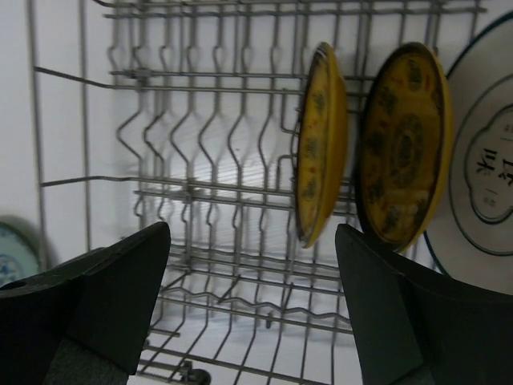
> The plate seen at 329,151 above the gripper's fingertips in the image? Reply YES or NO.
YES
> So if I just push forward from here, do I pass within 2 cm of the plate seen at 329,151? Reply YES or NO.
NO
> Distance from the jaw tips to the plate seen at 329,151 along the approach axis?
roughly 50 mm
